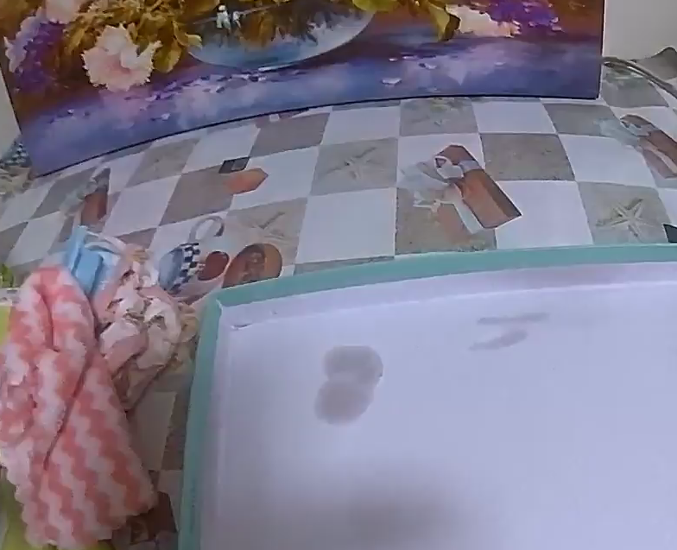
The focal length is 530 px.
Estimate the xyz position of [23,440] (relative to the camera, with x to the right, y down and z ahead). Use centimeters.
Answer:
(-15.9, 6.8, 22.1)

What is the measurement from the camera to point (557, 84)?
438mm

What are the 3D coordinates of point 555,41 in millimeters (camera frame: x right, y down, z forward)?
(177, -221, 418)

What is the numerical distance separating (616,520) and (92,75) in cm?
57.9

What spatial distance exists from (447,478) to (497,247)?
153 millimetres

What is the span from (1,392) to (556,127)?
0.426 m

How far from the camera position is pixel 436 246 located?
12.76 inches

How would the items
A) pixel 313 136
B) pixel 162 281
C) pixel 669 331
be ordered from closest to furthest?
pixel 669 331
pixel 162 281
pixel 313 136

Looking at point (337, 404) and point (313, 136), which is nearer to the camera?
point (337, 404)

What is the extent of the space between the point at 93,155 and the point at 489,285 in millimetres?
456

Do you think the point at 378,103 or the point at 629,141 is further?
the point at 378,103

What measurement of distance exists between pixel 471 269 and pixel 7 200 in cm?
53.8

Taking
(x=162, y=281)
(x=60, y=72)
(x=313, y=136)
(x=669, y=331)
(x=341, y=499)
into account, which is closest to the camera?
(x=341, y=499)

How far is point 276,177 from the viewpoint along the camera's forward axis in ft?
1.350

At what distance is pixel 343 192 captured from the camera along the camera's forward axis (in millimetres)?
380

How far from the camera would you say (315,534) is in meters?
0.214

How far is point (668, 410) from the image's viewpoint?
21.9 centimetres

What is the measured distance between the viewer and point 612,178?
0.348 metres

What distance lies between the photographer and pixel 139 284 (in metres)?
0.315

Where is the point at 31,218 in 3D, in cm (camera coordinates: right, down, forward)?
(-32.0, -8.1, 49.2)

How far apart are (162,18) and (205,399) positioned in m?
0.386

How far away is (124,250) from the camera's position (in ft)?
1.098

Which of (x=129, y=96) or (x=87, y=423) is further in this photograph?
(x=129, y=96)
